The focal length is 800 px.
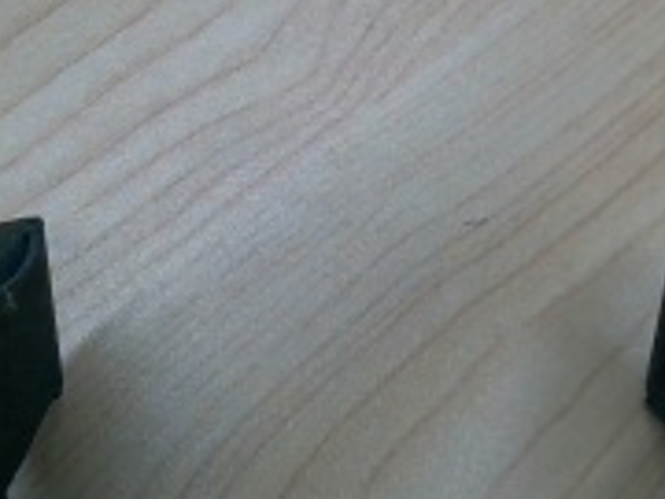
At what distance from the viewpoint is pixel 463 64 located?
127mm

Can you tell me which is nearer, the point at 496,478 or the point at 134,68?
the point at 496,478

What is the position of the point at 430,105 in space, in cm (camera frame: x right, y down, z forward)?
(1.5, -2.2, 12.3)

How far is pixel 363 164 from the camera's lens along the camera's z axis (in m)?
0.118

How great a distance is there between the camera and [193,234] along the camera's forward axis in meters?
0.111

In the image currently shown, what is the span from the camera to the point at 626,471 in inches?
3.88

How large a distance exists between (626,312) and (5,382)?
78 mm

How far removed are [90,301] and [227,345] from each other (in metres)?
0.020

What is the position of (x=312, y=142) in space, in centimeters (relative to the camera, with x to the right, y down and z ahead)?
(-0.3, -1.6, 11.9)

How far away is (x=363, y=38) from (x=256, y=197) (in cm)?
3.3

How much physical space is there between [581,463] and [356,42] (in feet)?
0.233

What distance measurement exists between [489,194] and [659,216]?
0.079ft

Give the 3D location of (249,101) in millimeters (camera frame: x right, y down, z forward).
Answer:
(-13, -22, 122)

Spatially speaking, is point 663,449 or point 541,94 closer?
point 663,449

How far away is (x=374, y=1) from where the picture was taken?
132 mm

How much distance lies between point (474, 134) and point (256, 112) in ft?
0.107

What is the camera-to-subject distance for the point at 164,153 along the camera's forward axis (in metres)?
0.117

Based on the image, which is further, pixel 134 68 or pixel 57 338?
pixel 134 68

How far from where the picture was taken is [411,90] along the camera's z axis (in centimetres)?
12.4

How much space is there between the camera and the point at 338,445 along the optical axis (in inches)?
3.89

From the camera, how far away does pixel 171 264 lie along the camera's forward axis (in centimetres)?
10.9
